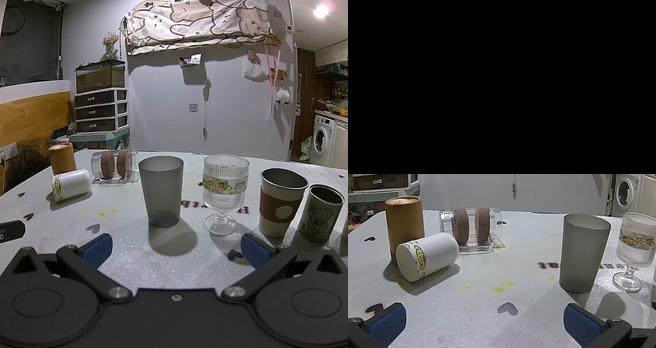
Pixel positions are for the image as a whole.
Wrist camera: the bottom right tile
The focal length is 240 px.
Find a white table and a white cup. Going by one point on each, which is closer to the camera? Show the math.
White table: at (485, 323), depth: about 30.1 cm
White cup: at (428, 256), depth: about 37.2 cm
Compare the depths: 30.1 < 37.2
Answer: white table
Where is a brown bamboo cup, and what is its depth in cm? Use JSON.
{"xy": [405, 228], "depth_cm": 40.3}
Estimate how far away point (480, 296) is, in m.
0.357
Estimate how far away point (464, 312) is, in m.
0.322
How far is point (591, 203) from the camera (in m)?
1.317
